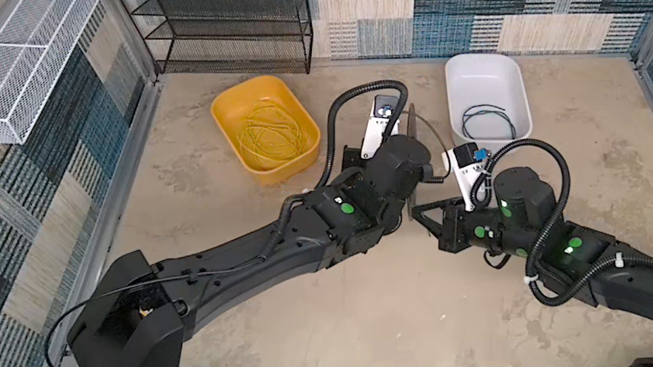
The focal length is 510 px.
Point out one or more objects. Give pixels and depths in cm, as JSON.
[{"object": "white wire mesh basket", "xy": [5, 96], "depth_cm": 71.7}]
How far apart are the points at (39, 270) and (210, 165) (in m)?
0.330
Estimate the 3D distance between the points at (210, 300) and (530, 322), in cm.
58.9
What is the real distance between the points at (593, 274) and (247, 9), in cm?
89.2
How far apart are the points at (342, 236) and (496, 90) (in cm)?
71.5
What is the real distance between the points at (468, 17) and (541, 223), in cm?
68.7
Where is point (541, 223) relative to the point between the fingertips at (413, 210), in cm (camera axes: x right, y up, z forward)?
14.0, 1.9, -17.6
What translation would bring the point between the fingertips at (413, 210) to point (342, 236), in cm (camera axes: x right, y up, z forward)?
-9.4, 1.7, -23.2
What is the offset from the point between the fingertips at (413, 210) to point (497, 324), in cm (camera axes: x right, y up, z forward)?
14.2, -20.0, 5.8
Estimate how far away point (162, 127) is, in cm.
111.2
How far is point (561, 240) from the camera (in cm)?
63.1
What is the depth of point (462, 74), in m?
1.167
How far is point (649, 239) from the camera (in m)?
0.941
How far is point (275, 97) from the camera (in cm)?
113.2
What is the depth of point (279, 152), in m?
1.057
